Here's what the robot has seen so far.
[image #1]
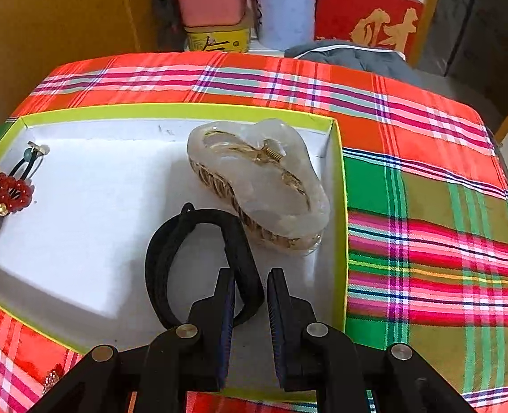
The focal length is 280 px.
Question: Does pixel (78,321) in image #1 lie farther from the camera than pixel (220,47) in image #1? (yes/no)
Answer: No.

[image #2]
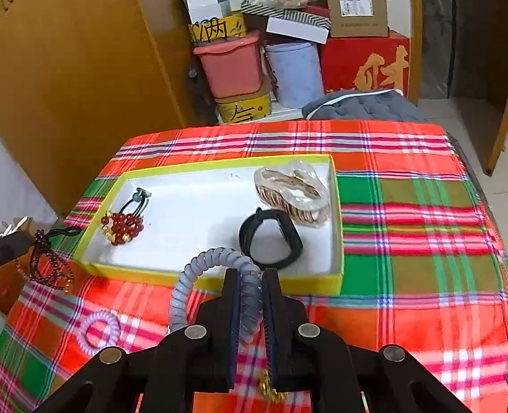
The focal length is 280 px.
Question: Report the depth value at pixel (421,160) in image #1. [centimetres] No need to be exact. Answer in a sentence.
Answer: The depth is 19 cm.

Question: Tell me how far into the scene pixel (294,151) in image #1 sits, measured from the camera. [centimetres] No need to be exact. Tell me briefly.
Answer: Roughly 13 cm from the viewpoint.

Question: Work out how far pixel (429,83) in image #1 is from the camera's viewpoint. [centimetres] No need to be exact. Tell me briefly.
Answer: 119 cm from the camera.

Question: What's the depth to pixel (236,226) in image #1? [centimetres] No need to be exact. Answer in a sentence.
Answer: Pixel (236,226) in image #1 sits about 13 cm away.

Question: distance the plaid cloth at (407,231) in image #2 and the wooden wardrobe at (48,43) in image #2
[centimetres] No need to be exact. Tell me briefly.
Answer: Around 93 cm, point to point.

